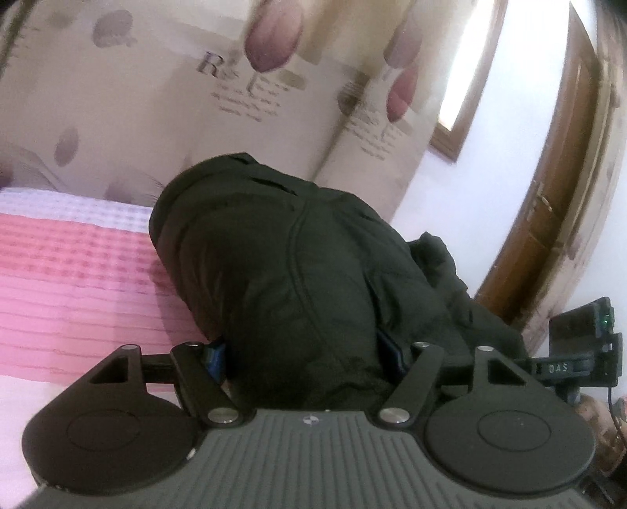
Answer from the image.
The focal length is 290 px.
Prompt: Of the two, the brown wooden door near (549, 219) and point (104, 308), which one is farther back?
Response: the brown wooden door near (549, 219)

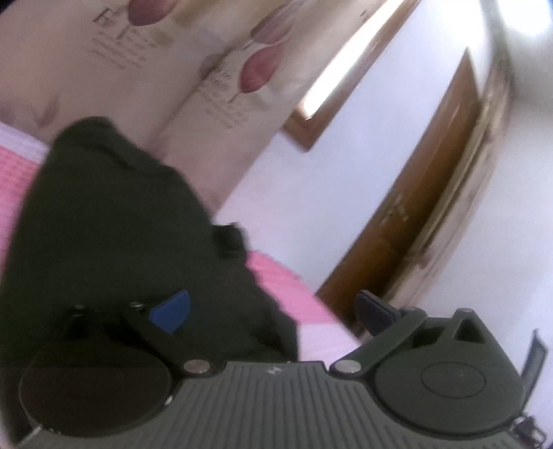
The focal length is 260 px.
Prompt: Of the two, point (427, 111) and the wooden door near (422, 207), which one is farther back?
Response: the wooden door near (422, 207)

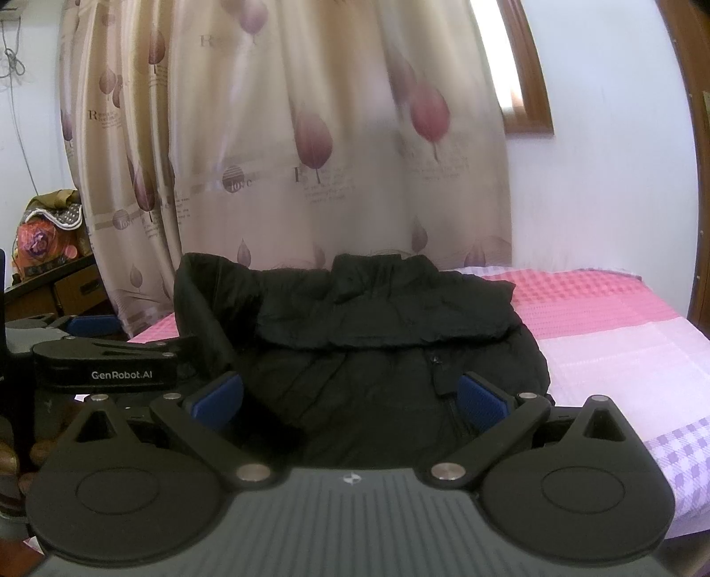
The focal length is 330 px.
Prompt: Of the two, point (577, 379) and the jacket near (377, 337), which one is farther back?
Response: the jacket near (377, 337)

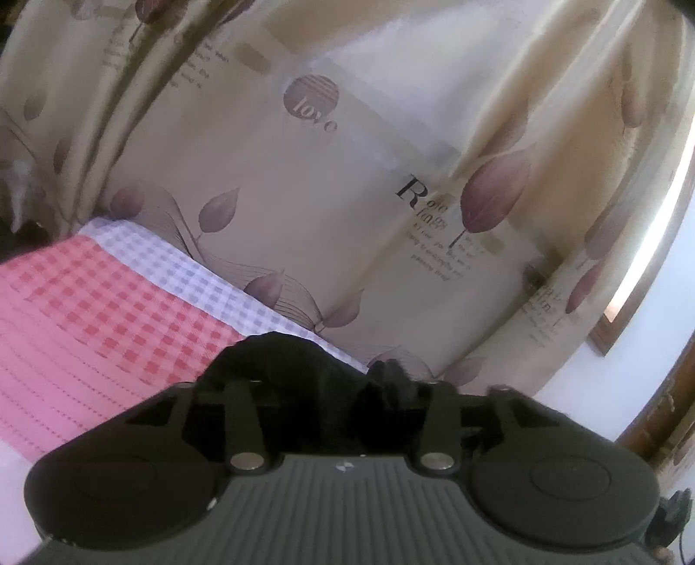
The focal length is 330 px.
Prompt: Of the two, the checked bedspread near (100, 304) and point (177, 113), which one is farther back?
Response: point (177, 113)

